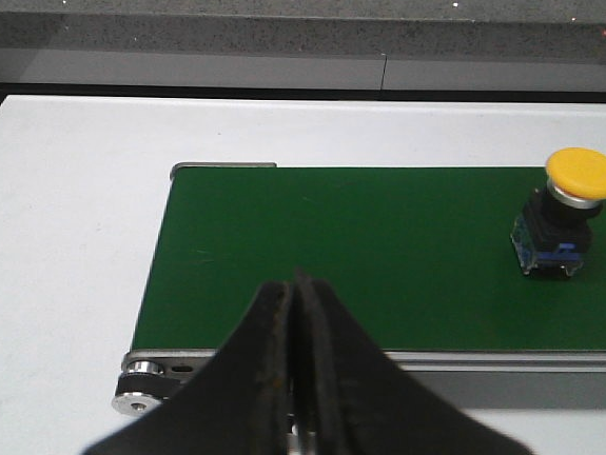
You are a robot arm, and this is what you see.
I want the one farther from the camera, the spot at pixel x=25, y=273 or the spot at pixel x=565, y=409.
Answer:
the spot at pixel x=25, y=273
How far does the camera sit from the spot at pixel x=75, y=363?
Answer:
354 millimetres
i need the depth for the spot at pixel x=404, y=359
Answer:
289 millimetres
